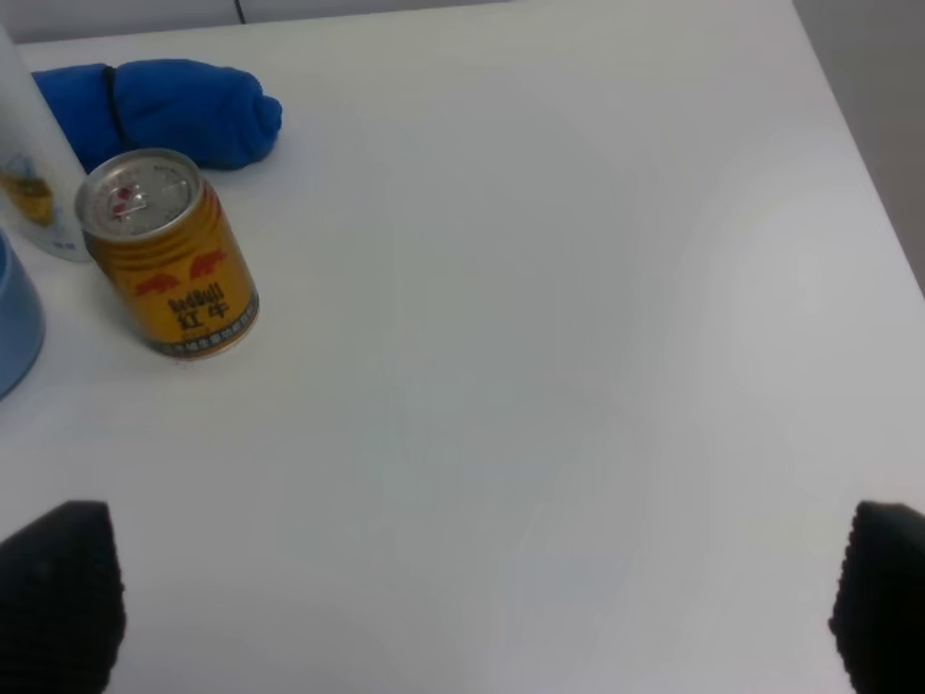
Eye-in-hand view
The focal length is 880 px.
Distance from the can @ (x=169, y=253) to the bowl @ (x=15, y=326)? Answer in a sentence.
Answer:
That's roughly 10.3cm.
The can @ (x=169, y=253) and the cloth @ (x=166, y=107): which is further from the camera? Answer in a sentence.
Answer:
It's the cloth.
How long is the can @ (x=169, y=253) please? Tell me briefly.
Answer:
Somewhere around 10.8cm.
Check whether the can @ (x=169, y=253) measures more than 10cm from side to side.
Answer:
no
